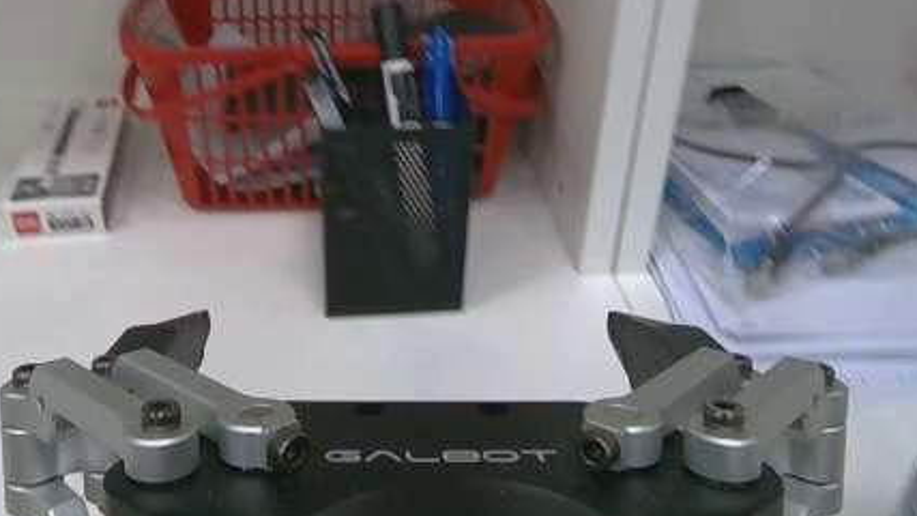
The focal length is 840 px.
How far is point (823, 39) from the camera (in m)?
0.67
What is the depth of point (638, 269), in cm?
46.2
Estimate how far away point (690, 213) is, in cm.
46.6
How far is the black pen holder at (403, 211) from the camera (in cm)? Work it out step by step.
Real size ~ 7.0 cm
Edges: (323, 211), (469, 211)
Size in pixels = 469 - 323 = 146 px
Distance = focal length * real size / size in pixels = 840 * 7.0 / 146 = 40.3 cm
